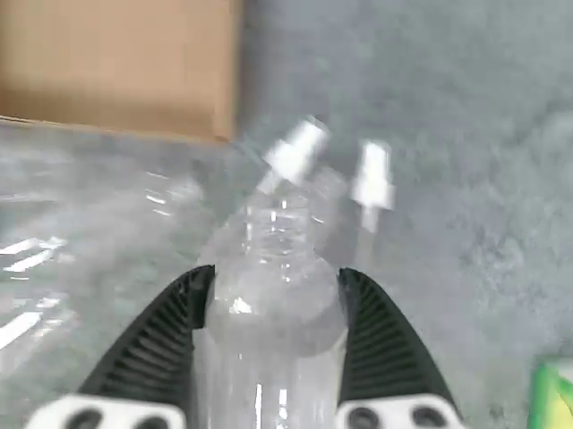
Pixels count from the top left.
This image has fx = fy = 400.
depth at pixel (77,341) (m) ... 0.267
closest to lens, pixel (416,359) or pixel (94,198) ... pixel (416,359)
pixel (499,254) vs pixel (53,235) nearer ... pixel (53,235)
